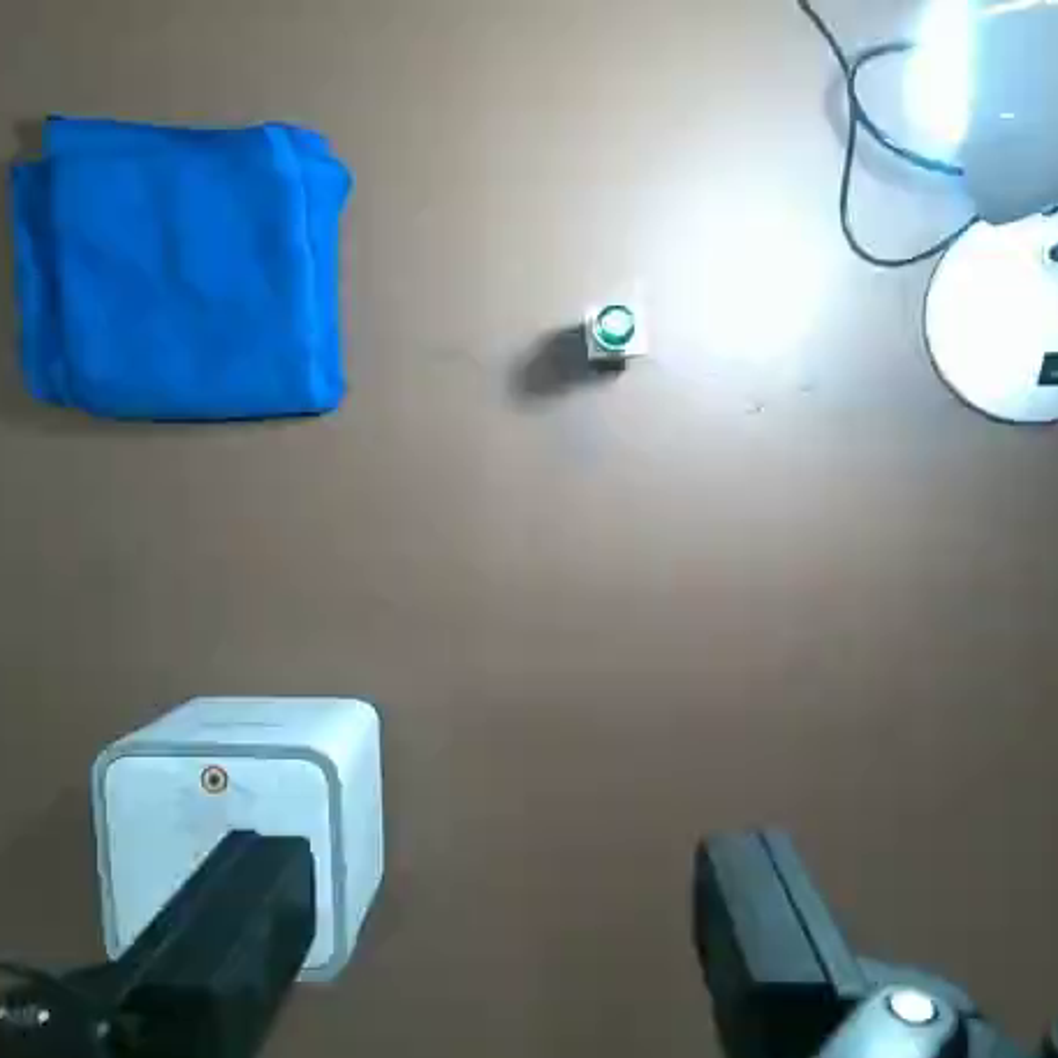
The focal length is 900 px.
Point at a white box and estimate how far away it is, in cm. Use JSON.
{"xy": [269, 765], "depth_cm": 51.5}
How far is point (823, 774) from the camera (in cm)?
62.7
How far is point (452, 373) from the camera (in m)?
0.60
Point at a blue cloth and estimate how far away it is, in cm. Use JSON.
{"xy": [177, 253], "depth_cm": 56.2}
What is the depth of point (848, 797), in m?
0.63
